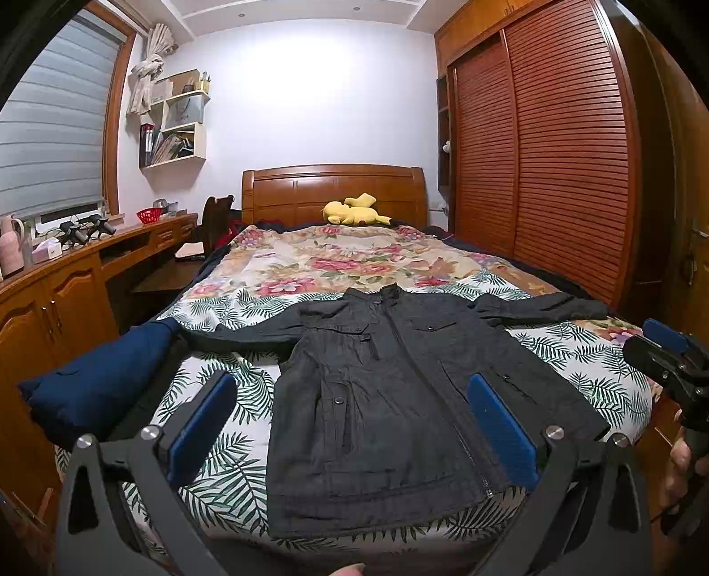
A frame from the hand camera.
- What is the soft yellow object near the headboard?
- a plush toy
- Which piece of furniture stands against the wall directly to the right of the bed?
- the wooden wardrobe
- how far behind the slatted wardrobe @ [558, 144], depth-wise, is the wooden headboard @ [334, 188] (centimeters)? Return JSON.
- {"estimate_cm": 123.4}
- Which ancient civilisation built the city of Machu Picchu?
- The Inca civilisation built Machu Picchu.
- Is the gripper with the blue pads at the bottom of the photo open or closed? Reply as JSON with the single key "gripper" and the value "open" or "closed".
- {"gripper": "open"}
